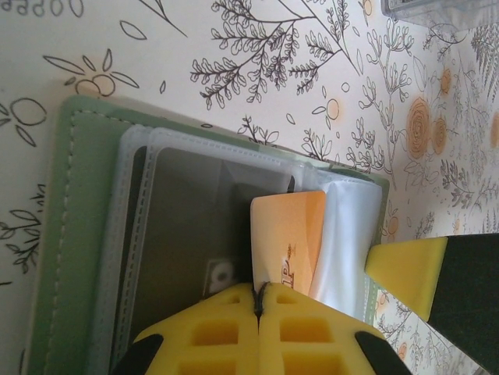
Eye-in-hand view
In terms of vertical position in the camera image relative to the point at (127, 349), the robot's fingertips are further up.
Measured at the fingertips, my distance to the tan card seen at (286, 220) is 2.8 cm.
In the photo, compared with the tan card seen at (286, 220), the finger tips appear lower.
